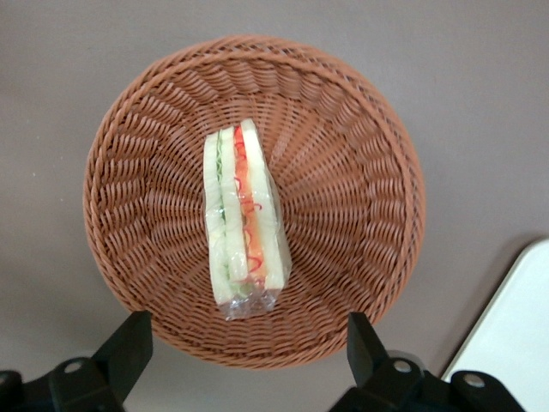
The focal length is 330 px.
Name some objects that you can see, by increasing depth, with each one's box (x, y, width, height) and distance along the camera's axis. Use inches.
1. wrapped sandwich: [203, 119, 89, 201]; 8.7 in
2. brown wicker basket: [84, 36, 341, 332]; 12.2 in
3. white tray: [443, 239, 106, 173]; 14.1 in

